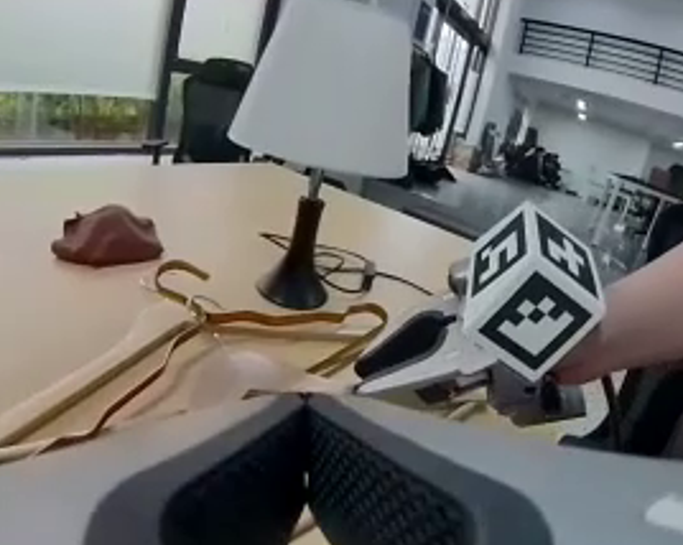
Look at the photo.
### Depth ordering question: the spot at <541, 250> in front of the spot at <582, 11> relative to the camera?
Yes

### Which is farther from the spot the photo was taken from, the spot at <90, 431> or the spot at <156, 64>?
The spot at <156, 64>

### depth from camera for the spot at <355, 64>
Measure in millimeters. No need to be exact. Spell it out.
Three hundred thirty-nine millimetres

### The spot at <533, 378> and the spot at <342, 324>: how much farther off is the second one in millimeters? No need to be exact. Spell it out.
Two hundred twenty-two millimetres

